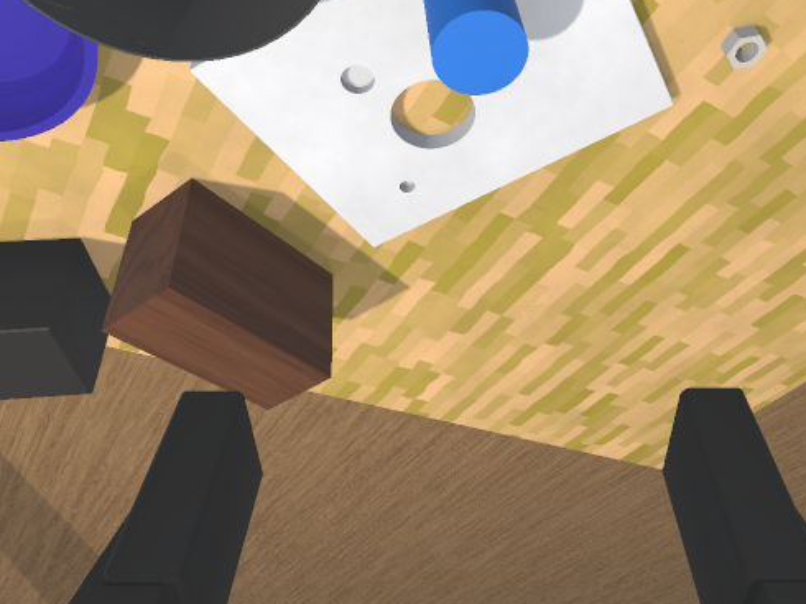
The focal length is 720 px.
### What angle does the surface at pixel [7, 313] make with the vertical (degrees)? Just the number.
0

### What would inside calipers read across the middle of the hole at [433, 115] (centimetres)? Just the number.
4

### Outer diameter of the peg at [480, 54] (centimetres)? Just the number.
3

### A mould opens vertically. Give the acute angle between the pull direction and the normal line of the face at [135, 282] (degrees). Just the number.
90

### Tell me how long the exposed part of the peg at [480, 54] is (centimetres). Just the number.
5

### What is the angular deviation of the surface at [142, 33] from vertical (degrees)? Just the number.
2

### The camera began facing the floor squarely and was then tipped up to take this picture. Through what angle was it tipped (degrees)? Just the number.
52

